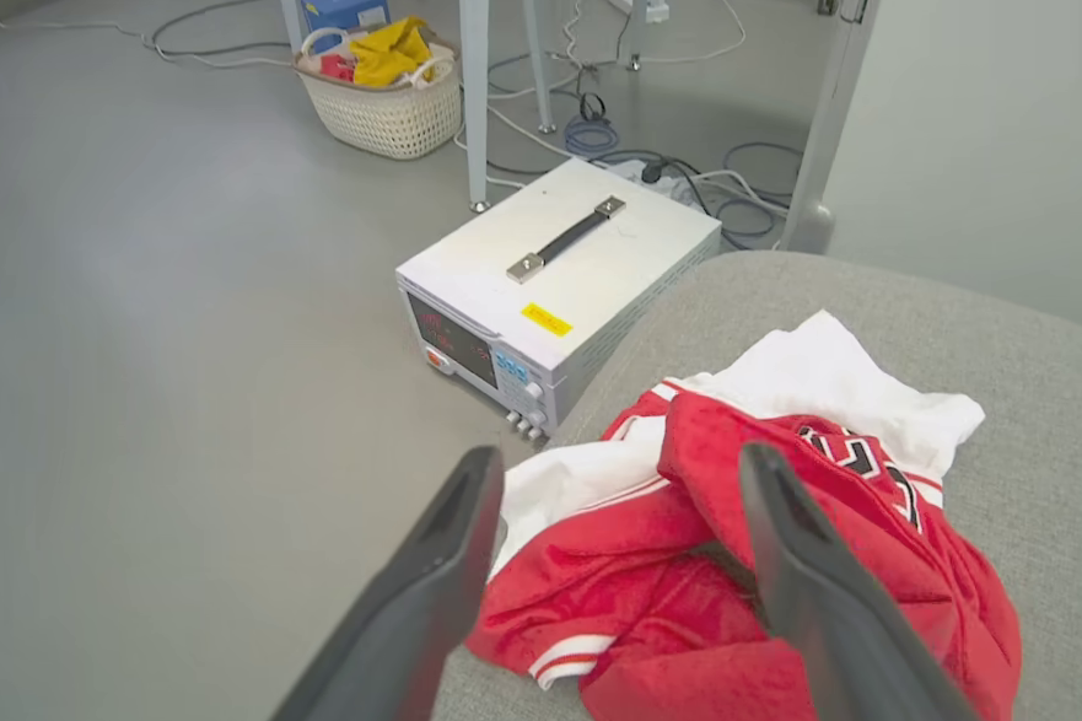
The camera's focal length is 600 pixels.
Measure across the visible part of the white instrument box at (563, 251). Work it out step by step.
Actual size ≈ 35.6 cm
Endpoints: (452, 375), (630, 179)
Size in pixels = √((630 − 452)² + (375 − 179)²) = 265 px
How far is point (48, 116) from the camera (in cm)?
132.2
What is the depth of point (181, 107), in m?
1.326
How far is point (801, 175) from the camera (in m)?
0.652
